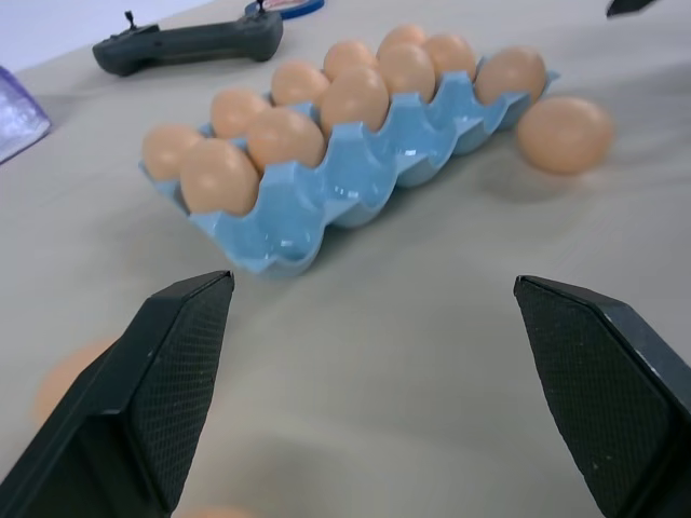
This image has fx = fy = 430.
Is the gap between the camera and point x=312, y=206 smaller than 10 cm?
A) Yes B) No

B

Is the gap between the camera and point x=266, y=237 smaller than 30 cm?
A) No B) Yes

B

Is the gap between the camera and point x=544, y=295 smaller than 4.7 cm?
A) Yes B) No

B

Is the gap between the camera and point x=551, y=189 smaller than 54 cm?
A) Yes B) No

A

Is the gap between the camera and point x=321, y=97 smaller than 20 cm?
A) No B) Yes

A

